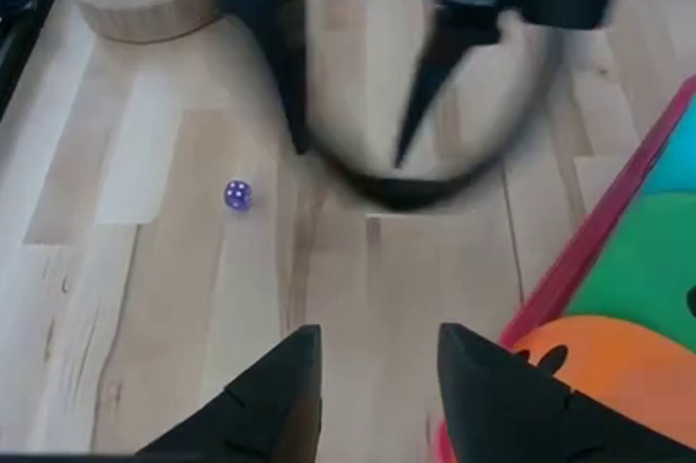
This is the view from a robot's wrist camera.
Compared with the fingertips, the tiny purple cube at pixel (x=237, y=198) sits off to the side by 7 cm left.
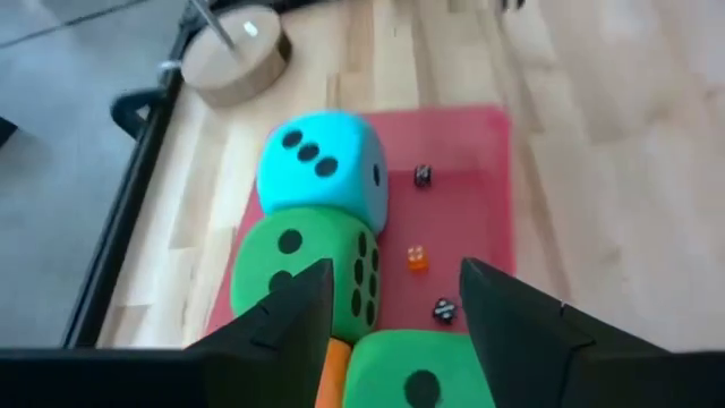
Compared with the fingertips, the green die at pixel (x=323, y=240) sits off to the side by 4 cm left.
